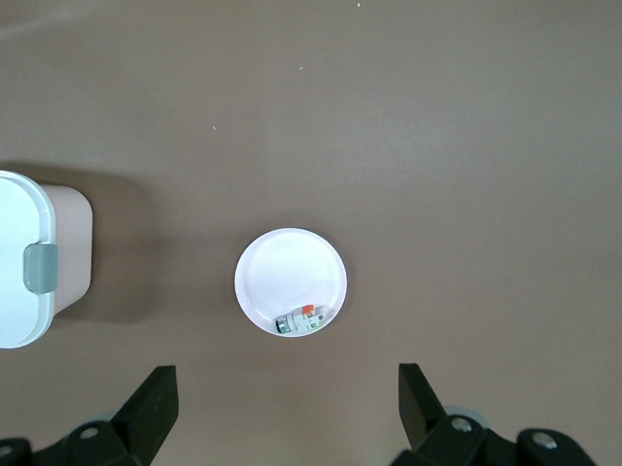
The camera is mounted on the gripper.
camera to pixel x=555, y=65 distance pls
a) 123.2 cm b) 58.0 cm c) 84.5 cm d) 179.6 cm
b

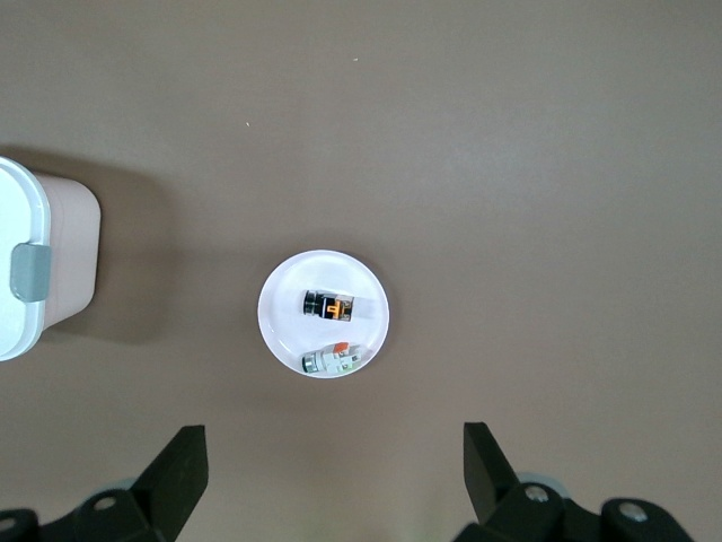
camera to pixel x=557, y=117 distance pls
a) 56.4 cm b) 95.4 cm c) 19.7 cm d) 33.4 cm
a

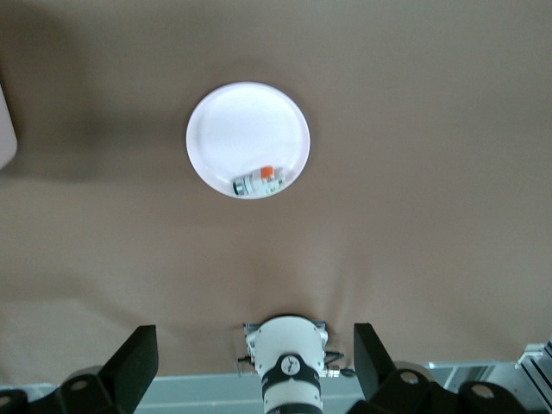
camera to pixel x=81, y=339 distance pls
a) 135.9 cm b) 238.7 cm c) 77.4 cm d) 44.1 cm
c

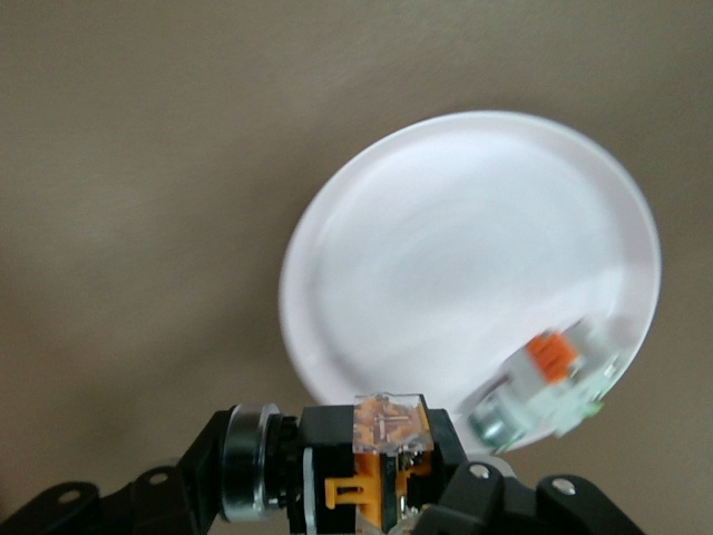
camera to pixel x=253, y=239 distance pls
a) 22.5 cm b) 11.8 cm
a

